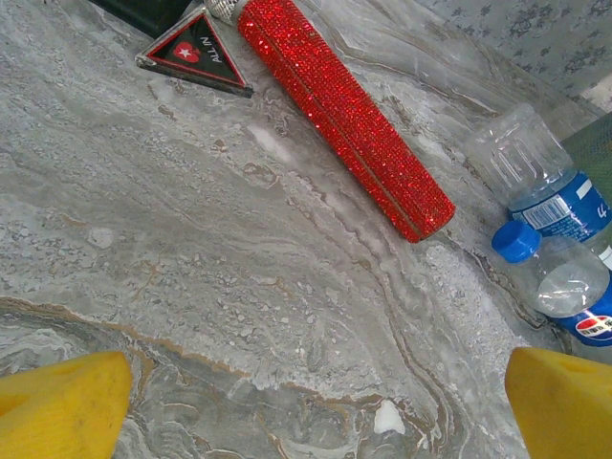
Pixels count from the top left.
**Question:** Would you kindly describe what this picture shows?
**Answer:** A sparkly red cylinder, a small black triangular object and two bottles lie on a grey marble-patterned surface, with yellow gripper fingertips at the lower corners.

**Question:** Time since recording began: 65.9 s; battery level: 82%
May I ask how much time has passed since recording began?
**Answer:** 65.9 seconds have passed since recording began.

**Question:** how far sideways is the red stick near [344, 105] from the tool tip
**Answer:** right by 0.7 inches

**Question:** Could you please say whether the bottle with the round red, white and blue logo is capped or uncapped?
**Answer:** It is capped.

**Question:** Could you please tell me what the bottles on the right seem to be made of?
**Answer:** They seem to be made of clear plastic.

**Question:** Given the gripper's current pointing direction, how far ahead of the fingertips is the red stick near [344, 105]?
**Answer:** 6.9 inches

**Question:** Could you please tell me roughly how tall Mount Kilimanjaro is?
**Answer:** Mount Kilimanjaro is about 5,895 metres tall.

